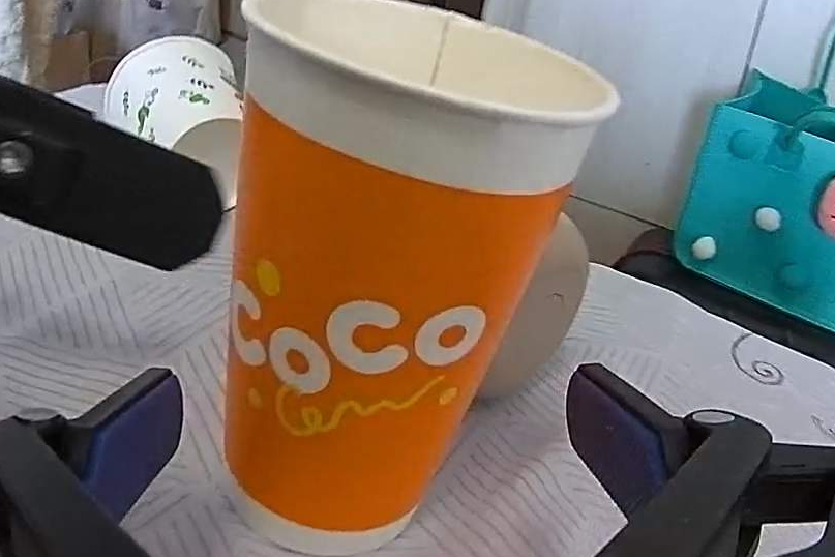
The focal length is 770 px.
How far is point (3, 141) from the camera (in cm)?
9.0
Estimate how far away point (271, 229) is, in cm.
15.8
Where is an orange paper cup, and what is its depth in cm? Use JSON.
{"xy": [411, 145], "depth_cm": 13.6}
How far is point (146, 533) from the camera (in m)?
0.19
